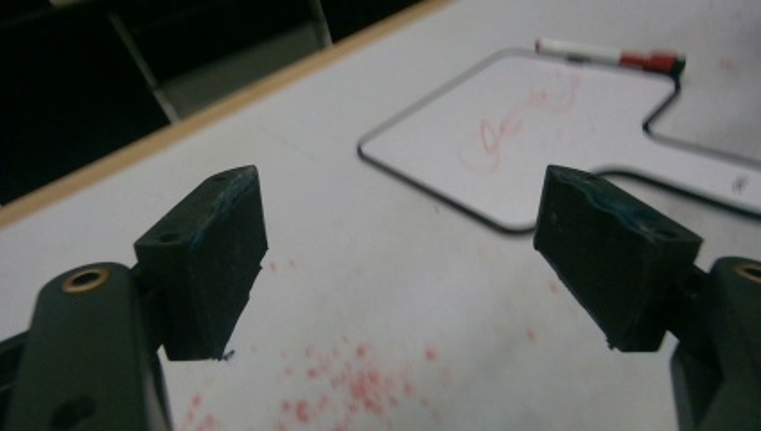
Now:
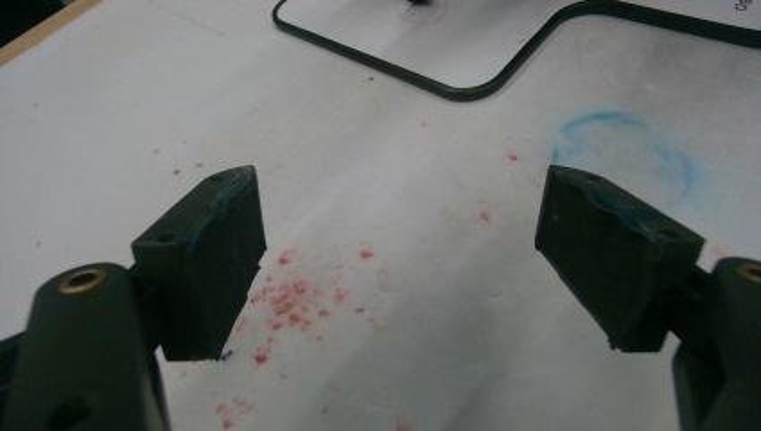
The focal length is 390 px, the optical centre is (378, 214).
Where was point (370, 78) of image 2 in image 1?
[435, 210]
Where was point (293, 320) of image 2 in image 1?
[368, 408]
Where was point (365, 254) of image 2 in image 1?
[430, 357]
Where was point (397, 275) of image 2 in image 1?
[457, 379]
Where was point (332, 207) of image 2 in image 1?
[403, 314]
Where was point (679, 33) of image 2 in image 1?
[689, 201]
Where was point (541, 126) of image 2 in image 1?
hidden
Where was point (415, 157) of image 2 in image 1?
[472, 279]
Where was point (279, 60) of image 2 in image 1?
[360, 185]
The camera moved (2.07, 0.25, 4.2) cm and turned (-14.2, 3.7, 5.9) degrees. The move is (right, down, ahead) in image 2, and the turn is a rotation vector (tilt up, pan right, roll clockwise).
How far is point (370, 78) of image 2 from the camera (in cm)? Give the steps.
Match in image 1: (435, 210)
Lens distortion: small
Corrected for the turn = (435, 210) rotated by (14.2, -3.7, -5.9) degrees = (405, 107)
Disparity in x = 405 − 370 = 35 px
Pixels from centre = 405 − 378 = 27 px
Depth = (focal length × move right − pixels from centre × move ahead) / disparity = (390 × 2.07 − 27 × 4.2) / 35 = (807.3 − 113.4) / 35 = 693.9 / 35 = 19.8 cm
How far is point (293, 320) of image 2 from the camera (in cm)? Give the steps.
Match in image 1: (368, 408)
Lens distortion: small
Corrected for the turn = (368, 408) rotated by (14.2, -3.7, -5.9) degrees = (358, 300)
Disparity in x = 358 − 293 = 65 px
Pixels from centre = 358 − 378 = -20 px
Depth = (focal length × move right − pixels from centre × move ahead) / disparity = (390 × 2.07 − (-20) × 4.2) / 65 = (807.3 − (-84)) / 65 = 891.3 / 65 = 13.7 cm
